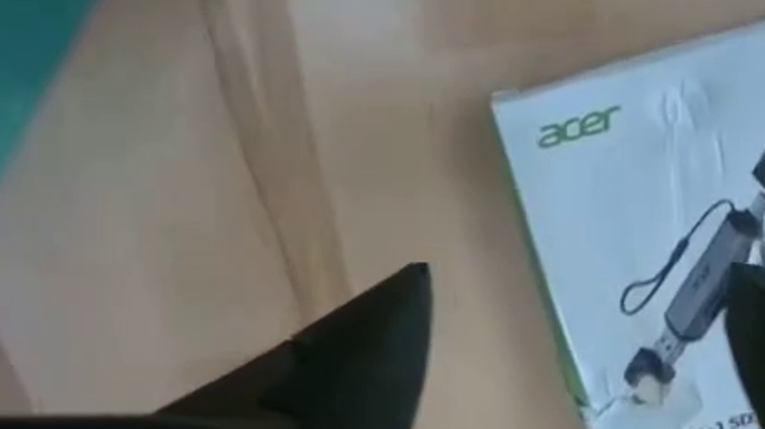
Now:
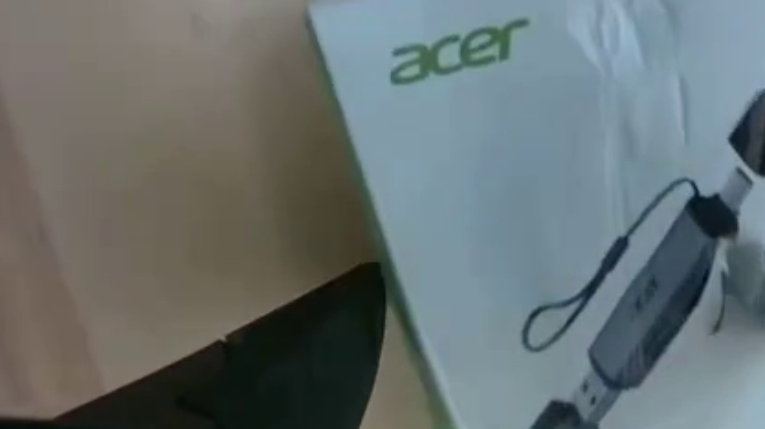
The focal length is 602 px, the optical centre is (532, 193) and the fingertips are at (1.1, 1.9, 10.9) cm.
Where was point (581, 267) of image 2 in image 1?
[657, 257]
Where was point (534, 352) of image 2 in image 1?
[628, 315]
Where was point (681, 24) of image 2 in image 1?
[717, 102]
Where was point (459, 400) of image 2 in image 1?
[578, 349]
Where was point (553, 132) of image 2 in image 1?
[637, 173]
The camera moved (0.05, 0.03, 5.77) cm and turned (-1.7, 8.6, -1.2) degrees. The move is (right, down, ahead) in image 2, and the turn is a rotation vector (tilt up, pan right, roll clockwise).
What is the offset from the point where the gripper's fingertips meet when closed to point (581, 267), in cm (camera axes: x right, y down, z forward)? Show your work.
Match in image 1: (657, 257)
Lens distortion: small
Without the rotation = (657, 257) rotated by (1.7, -8.6, 1.2) degrees = (564, 240)
Disparity in y = 240 - 267 = -27 px
Pixels from centre = 240 - 193 = 47 px
Depth = (focal length · move down - pixels from centre · move ahead) / disparity = (602 · 0.03 - 47 · 5.77) / (-27) = (18.06 - 271.19) / (-27) = -253.13 / (-27) = 9.4 cm
Right of the camera = (x - centre x) · depth / focal length = (581 - 532) · 9.4 / 602 = 0.8 cm
Down from the camera = (y - centre y) · depth / focal length = (267 - 193) · 9.4 / 602 = 1.2 cm
From the fingertips = (right, down, depth) - fingertips = (0.8, 1.2, 9.4) - (1.1, 1.9, 10.9) = (-0.3, -0.7, -1.5) cm
If I closed now, would that point be between the fingertips? maybe
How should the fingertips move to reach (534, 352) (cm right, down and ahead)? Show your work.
Match in image 1: (628, 315)
Lens distortion: small
Without the rotation = (628, 315) rotated by (1.7, -8.6, 1.2) degrees = (534, 296)
Disparity in y = 296 - 352 = -56 px
Pixels from centre = 296 - 193 = 103 px
Depth = (focal length · move down - pixels from centre · move ahead) / disparity = (602 · 0.03 - 103 · 5.77) / (-56) = (18.06 - 594.31) / (-56) = -576.25 / (-56) = 10.3 cm
Right of the camera = (x - centre x) · depth / focal length = (534 - 532) · 10.3 / 602 = 0.0 cm
Down from the camera = (y - centre y) · depth / focal length = (352 - 193) · 10.3 / 602 = 2.7 cm
From the fingertips = (right, down, depth) - fingertips = (0.0, 2.7, 10.3) - (1.1, 1.9, 10.9) = (-1.1, 0.8, -0.6) cm
If I closed now, would that point be between the fingertips? yes
